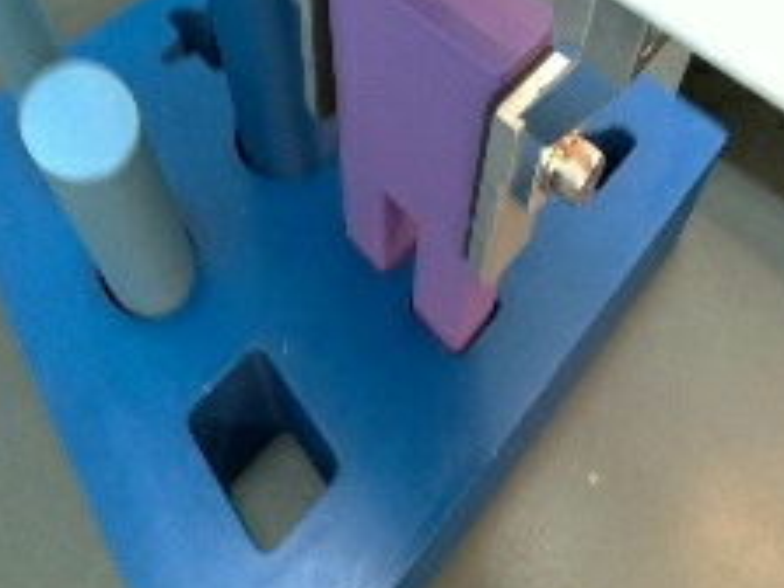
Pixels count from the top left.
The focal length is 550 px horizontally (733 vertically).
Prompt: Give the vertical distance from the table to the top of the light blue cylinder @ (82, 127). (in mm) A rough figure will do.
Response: ~100 millimetres

